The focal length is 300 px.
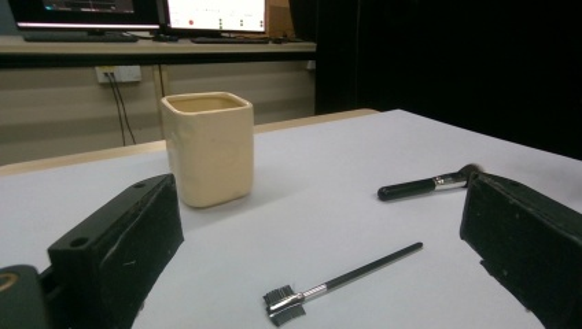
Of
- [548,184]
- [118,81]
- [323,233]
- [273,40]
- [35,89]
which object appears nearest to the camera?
[323,233]

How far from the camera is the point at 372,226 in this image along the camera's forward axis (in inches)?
12.23

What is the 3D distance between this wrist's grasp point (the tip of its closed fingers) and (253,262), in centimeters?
16.9

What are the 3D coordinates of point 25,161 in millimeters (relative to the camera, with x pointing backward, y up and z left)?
(-1184, 13, 1069)

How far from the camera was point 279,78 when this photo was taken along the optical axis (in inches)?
70.96

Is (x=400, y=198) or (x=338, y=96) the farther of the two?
(x=338, y=96)

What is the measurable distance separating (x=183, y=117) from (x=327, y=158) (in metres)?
0.25

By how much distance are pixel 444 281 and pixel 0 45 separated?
4.172 feet

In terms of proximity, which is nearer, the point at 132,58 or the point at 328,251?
the point at 328,251

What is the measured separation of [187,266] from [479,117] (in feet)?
3.71

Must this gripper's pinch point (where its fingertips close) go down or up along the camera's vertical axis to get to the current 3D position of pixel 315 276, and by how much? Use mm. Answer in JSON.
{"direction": "down", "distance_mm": 86}

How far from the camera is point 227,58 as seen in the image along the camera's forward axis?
1.19 metres

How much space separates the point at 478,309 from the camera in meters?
0.22

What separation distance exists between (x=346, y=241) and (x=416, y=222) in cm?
8.9

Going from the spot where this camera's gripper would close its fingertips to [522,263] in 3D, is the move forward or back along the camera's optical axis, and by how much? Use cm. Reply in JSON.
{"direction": "back", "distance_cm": 4.5}

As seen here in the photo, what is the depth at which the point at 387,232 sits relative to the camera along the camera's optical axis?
0.30 metres

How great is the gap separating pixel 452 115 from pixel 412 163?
2.733 ft

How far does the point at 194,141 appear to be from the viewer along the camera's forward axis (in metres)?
0.28

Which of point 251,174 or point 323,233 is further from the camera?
point 251,174

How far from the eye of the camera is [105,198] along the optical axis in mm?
336

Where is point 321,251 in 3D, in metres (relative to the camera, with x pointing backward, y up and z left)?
(-0.274, -0.081, -0.028)

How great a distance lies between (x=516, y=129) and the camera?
952 mm

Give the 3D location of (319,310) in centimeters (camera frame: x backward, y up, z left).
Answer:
(-21.6, -10.7, -2.0)

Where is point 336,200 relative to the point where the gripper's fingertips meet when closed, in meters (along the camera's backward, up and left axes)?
(-0.240, -0.036, -0.044)

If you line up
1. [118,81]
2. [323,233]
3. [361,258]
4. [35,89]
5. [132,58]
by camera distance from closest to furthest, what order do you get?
1. [361,258]
2. [323,233]
3. [132,58]
4. [35,89]
5. [118,81]

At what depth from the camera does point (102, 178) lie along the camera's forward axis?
1.224 ft
